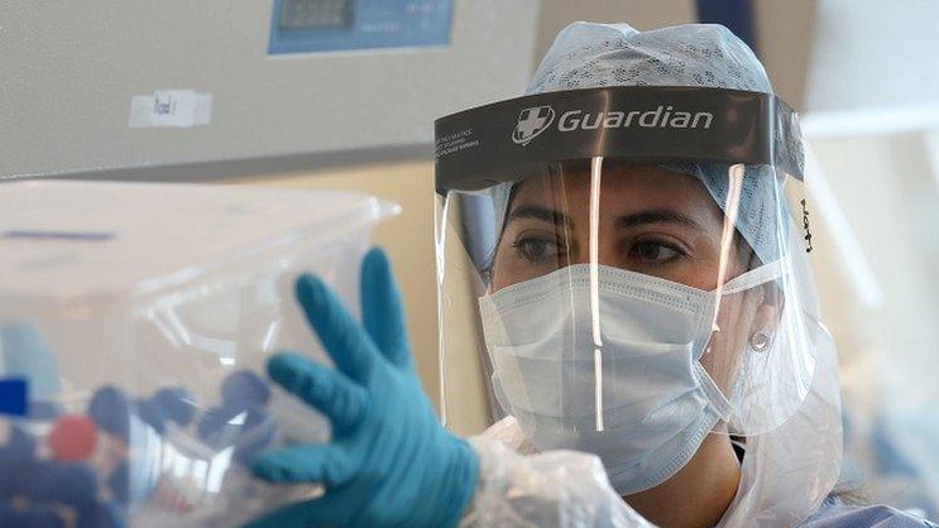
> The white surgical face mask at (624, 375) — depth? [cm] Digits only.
108.5
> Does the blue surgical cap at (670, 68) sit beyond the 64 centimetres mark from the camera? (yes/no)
Yes
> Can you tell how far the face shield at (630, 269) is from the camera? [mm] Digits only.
1108
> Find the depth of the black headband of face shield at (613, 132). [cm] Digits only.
110.3
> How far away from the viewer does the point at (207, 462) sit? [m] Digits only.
0.775
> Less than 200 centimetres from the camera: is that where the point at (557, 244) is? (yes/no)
Yes
